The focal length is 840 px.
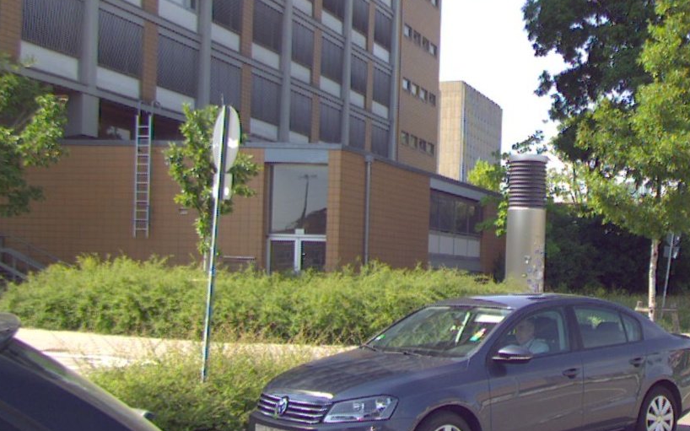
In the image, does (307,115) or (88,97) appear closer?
(88,97)

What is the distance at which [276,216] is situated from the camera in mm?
26936

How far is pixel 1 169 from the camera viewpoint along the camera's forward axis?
23.9 metres

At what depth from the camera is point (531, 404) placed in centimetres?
645

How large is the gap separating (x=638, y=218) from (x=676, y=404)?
514cm

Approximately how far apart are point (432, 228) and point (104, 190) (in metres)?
11.4

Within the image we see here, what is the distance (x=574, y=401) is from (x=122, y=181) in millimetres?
23111

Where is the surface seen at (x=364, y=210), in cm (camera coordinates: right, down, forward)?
(69, -14, 2645)

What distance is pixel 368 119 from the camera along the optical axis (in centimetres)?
5438

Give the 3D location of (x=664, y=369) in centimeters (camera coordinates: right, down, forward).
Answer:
(300, 138, 749)

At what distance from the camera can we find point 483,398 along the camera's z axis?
6.15m

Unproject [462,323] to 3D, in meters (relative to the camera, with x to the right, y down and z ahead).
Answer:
(1.14, 1.00, 7.94)

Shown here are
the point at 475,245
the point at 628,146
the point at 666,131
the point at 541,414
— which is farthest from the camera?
the point at 475,245

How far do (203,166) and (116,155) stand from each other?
8.87 m

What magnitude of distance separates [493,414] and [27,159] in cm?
2052

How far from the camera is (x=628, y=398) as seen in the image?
7.11m

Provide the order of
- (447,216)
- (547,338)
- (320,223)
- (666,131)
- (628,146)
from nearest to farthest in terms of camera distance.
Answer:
(547,338) < (666,131) < (628,146) < (320,223) < (447,216)

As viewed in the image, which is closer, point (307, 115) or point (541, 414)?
point (541, 414)

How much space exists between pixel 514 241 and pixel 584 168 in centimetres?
624

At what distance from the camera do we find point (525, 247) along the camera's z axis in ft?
64.0

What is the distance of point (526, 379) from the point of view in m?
6.46

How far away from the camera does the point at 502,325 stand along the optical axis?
21.7 feet

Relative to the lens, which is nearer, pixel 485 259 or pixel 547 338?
pixel 547 338
